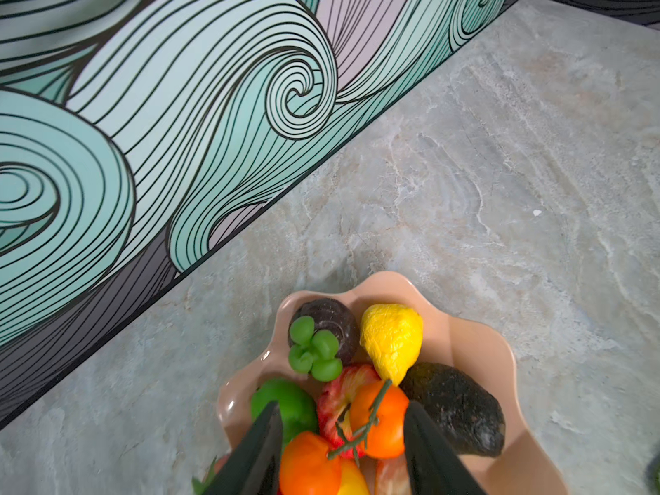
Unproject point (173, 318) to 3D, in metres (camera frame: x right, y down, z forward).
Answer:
(-0.205, 0.088, 0.373)

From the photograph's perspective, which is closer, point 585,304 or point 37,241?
point 585,304

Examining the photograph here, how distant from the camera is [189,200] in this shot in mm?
370

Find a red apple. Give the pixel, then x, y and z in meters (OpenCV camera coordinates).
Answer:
(336, 396), at (0.006, 0.108, 0.212)

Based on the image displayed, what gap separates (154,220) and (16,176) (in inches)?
4.64

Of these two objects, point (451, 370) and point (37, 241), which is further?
point (37, 241)

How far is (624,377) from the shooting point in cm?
22.4

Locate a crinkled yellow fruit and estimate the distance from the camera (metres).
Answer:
[392,338], 0.212 metres

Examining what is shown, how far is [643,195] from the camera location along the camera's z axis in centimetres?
28.0

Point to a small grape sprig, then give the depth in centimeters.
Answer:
(314, 349), 20.9 centimeters

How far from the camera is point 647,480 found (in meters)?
0.196

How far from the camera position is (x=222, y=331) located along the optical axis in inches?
13.61

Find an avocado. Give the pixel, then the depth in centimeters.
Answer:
(456, 407), 18.4 centimeters

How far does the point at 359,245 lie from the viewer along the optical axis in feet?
1.131

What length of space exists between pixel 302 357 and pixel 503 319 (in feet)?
0.661

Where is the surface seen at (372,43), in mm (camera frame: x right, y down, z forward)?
(59, -262, 386)

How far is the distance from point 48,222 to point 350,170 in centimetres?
34.3

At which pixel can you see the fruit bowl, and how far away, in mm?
(464,338), 222 mm

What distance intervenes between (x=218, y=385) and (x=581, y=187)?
46.0 centimetres

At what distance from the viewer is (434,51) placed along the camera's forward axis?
45.4cm

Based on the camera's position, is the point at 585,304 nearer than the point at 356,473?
No

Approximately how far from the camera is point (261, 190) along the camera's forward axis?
0.421 metres
